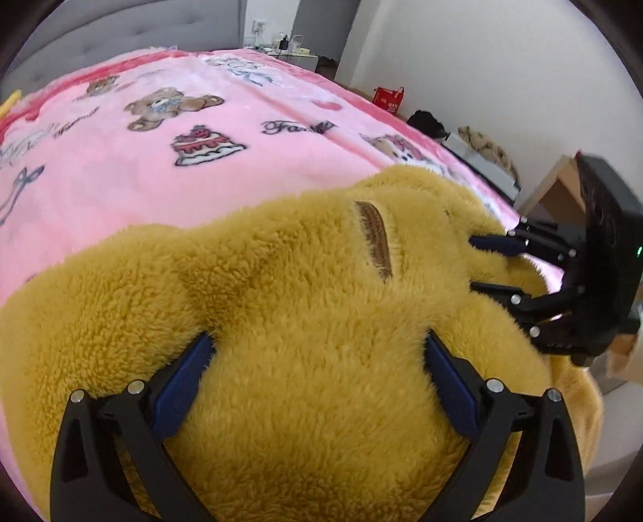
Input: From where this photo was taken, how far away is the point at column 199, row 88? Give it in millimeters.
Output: 336 millimeters.
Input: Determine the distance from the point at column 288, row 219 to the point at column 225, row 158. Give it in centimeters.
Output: 18 centimeters.
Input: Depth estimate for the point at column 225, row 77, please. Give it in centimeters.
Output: 39 centimeters.
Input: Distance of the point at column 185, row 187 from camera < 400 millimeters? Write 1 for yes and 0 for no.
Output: 1
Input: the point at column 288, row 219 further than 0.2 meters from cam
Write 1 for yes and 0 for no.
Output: 0
